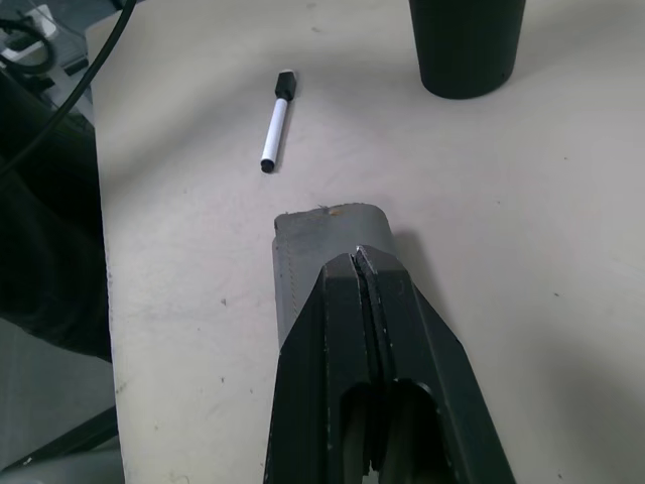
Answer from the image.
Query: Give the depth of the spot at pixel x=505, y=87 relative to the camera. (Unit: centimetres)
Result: Roughly 21.4 cm.
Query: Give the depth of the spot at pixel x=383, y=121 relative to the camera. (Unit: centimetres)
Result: Roughly 23.1 cm.
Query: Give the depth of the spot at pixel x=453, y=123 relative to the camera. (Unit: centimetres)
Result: Roughly 21.3 cm.
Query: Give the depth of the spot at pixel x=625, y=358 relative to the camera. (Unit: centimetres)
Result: Roughly 12.7 cm.
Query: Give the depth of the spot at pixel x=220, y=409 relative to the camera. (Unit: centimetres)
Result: Roughly 16.5 cm.
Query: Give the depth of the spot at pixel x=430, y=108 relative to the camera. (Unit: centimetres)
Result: Roughly 22.4 cm.
